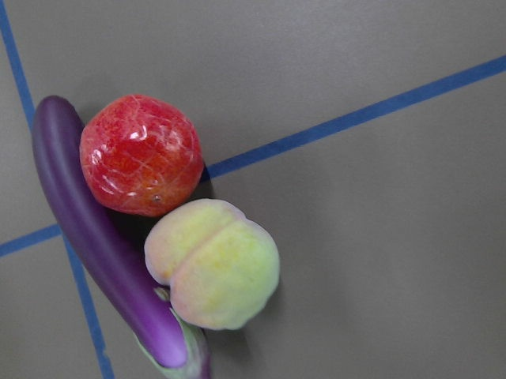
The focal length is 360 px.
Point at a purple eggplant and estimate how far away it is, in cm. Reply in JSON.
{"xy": [104, 238], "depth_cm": 25.5}
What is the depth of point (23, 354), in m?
0.306
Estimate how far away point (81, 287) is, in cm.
29.7
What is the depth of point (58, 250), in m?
0.301
